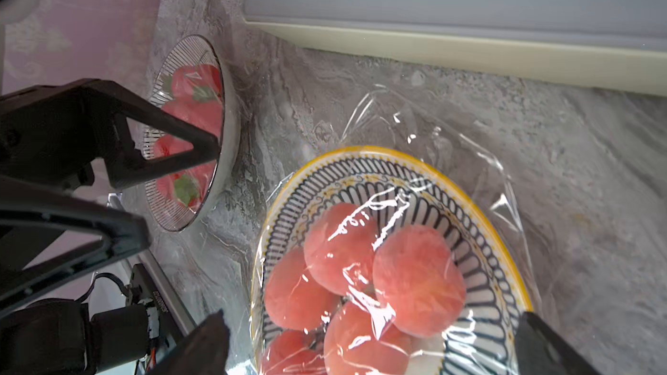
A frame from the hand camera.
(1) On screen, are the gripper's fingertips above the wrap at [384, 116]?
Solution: no
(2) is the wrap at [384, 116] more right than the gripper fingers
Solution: yes
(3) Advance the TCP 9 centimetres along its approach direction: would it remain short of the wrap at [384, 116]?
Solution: yes
